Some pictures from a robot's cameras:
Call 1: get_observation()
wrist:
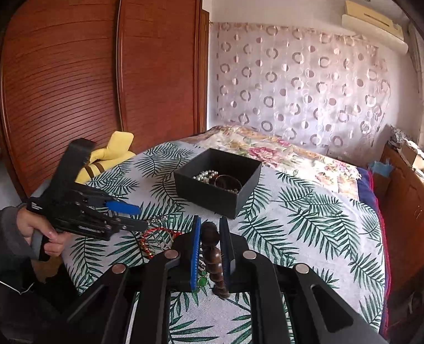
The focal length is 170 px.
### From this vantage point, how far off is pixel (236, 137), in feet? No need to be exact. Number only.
5

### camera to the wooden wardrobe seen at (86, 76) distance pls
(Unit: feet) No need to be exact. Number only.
2

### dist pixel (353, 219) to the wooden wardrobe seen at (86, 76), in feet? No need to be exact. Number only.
4

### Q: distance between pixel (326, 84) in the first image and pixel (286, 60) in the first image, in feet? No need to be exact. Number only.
2

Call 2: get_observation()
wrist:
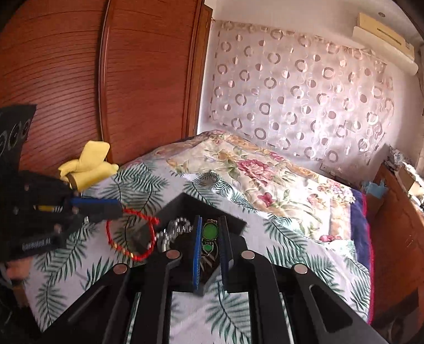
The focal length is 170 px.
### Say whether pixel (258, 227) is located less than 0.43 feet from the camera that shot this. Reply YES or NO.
NO.

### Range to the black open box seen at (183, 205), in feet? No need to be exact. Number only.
1

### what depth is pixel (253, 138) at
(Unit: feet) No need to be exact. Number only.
7

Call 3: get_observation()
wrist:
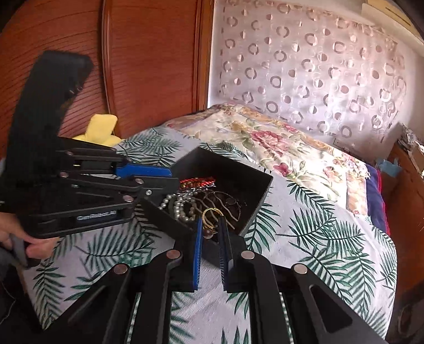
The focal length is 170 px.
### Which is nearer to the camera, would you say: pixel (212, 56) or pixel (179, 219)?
pixel (179, 219)

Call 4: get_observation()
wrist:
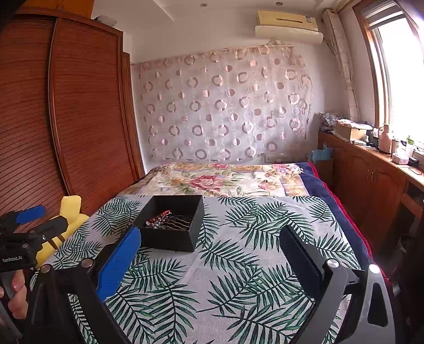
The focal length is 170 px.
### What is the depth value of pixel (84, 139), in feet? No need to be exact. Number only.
3

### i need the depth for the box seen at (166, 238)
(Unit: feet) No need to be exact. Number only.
1

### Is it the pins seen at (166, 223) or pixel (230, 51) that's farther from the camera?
pixel (230, 51)

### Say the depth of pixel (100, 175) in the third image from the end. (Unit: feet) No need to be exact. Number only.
2

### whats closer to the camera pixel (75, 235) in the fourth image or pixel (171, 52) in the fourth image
pixel (75, 235) in the fourth image

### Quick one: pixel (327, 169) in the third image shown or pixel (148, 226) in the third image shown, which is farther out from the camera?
pixel (327, 169) in the third image shown

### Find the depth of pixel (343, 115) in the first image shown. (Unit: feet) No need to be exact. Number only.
5

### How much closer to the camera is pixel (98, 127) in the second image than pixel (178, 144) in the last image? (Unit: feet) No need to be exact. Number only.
5

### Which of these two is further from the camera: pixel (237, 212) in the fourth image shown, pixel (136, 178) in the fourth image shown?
pixel (136, 178) in the fourth image shown

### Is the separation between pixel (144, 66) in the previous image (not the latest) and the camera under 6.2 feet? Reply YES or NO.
YES.

